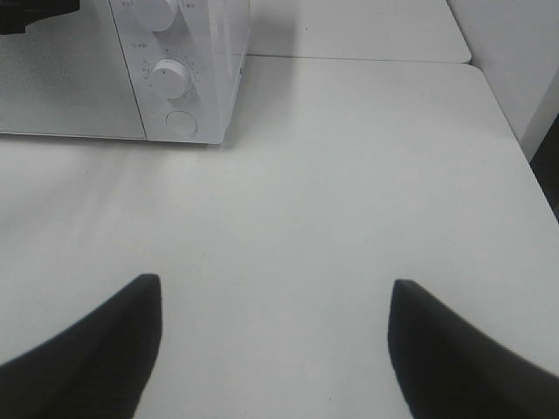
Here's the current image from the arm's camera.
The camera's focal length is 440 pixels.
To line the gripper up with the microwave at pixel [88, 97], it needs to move 204 mm to the left.
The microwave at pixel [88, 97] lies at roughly 489 mm from the camera.
